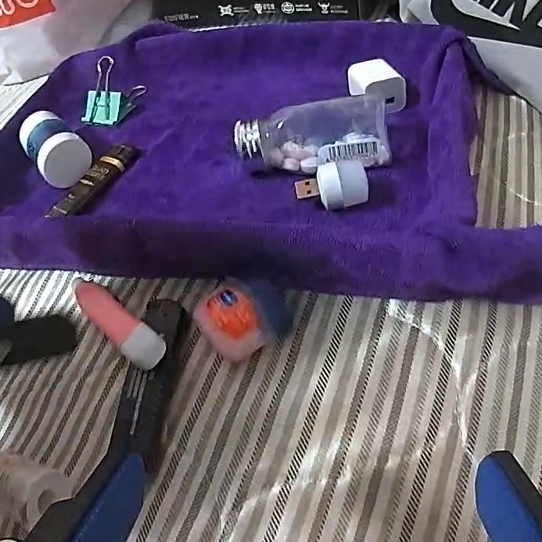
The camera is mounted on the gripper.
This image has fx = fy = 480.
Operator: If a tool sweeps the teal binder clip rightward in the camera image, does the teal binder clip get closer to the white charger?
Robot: yes
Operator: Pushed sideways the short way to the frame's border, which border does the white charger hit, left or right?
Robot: right
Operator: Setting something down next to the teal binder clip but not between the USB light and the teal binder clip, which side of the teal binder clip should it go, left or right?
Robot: left
